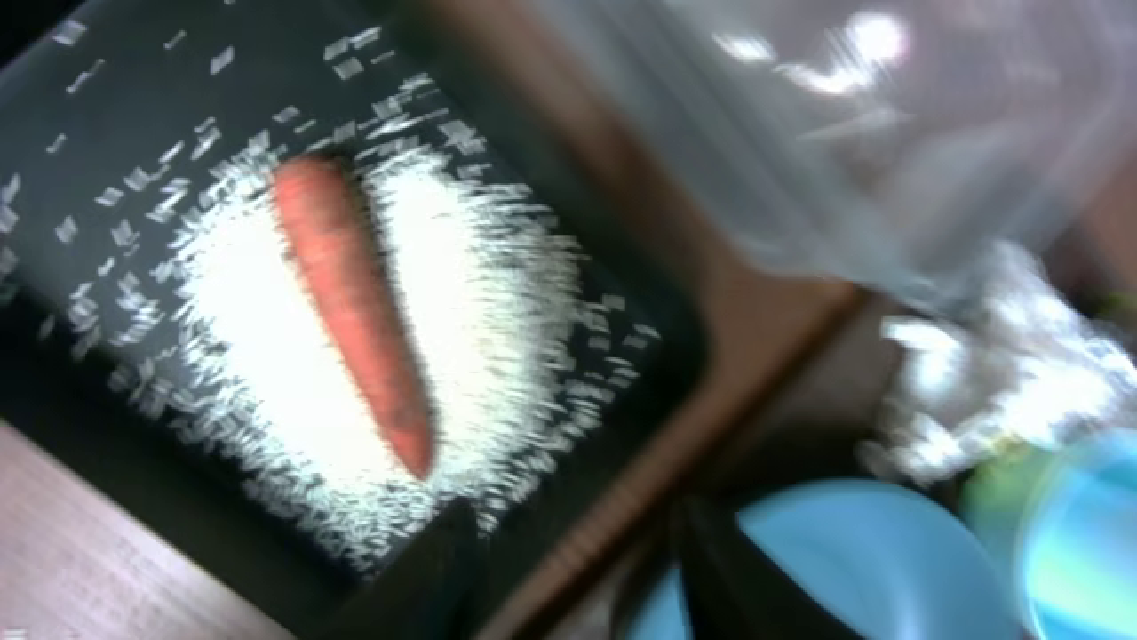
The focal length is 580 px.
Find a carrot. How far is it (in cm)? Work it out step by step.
Pixel: (317, 205)
Endpoints: (296, 158), (428, 473)
Span in pixels = √((428 - 296)² + (473 - 158)²) = 342 px
True span ≈ 12.9 cm
Depth = focal length × true span / span in pixels = 580 × 12.9 / 342 = 21.9 cm
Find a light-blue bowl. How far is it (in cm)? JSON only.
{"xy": [866, 543], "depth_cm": 28.7}
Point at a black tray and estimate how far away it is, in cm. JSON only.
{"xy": [171, 482], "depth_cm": 20.7}
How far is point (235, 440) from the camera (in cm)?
22.6
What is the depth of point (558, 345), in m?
0.25
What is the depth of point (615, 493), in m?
0.27
